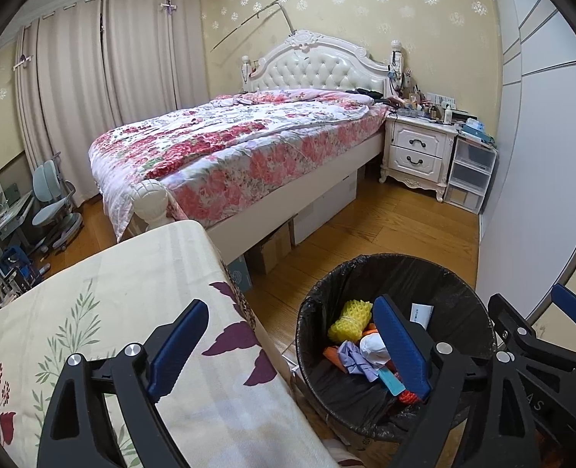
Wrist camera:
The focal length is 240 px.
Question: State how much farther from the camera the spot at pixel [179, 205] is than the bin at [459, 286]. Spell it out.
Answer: Thirty centimetres.

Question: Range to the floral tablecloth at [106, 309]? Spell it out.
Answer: Twenty centimetres.

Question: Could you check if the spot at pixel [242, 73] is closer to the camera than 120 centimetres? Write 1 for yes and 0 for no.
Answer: 0

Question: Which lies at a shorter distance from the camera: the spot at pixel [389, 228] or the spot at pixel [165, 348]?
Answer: The spot at pixel [165, 348].

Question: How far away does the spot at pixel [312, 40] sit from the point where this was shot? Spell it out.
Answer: One hundred sixty-nine centimetres.

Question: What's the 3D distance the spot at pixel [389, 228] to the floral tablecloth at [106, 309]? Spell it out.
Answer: One hundred thirty-seven centimetres.

